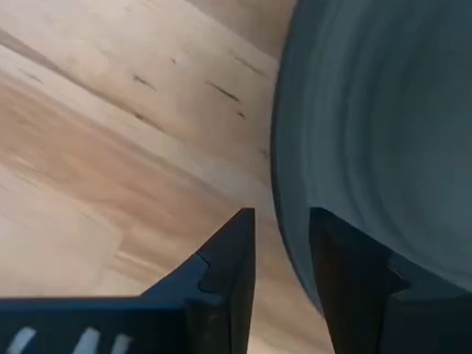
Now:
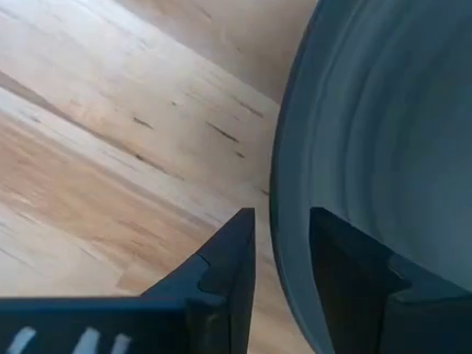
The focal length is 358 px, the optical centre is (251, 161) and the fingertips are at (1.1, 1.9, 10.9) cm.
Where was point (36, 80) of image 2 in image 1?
[35, 37]
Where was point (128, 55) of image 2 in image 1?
[128, 10]
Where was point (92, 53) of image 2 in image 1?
[91, 8]
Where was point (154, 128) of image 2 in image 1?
[154, 86]
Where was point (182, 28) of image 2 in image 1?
out of view
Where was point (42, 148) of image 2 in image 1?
[42, 108]
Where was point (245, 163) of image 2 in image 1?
[245, 123]
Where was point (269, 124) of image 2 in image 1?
[268, 82]
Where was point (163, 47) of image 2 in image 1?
[162, 2]
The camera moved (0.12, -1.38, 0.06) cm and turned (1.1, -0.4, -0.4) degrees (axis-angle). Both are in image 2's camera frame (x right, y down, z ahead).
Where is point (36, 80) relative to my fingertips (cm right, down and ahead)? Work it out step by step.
Same point in image 1: (35, 37)
Lens distortion: small
With the camera's turn undone = (35, 37) rotated by (-1.1, 0.4, 0.4) degrees = (41, 44)
Shift in y = 44 - 80 = -36 px
Pixels from centre = 44 - 161 = -117 px
Depth = (focal length * move down - pixels from centre * move ahead) / shift = (358 * (-1.38) - (-117) * 0.06) / (-36) = (-494.04 - (-7.02)) / (-36) = -487.02 / (-36) = 13.5 cm
Right of the camera = (x - centre x) * depth / focal length = (36 - 251) * 13.5 / 358 = -8.1 cm
Down from the camera = (y - centre y) * depth / focal length = (80 - 161) * 13.5 / 358 = -3.1 cm
Offset = (right, down, depth) - fingertips = (-8.1, -3.1, 13.5) - (1.1, 1.9, 10.9) = (-9.2, -5.0, 2.6) cm
Is that point where the fingertips would close? no
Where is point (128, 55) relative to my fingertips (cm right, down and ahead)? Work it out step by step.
Same point in image 1: (128, 10)
Lens distortion: small
With the camera's turn undone = (128, 10) rotated by (-1.1, 0.4, 0.4) degrees = (133, 18)
Shift in y = 18 - 55 = -37 px
Pixels from centre = 18 - 161 = -143 px
Depth = (focal length * move down - pixels from centre * move ahead) / shift = (358 * (-1.38) - (-143) * 0.06) / (-37) = (-494.04 - (-8.58)) / (-37) = -485.46 / (-37) = 13.1 cm
Right of the camera = (x - centre x) * depth / focal length = (128 - 251) * 13.1 / 358 = -4.5 cm
Down from the camera = (y - centre y) * depth / focal length = (55 - 161) * 13.1 / 358 = -3.9 cm
Offset = (right, down, depth) - fingertips = (-4.5, -3.9, 13.1) - (1.1, 1.9, 10.9) = (-5.6, -5.8, 2.2) cm
Is that point where the fingertips would close? no
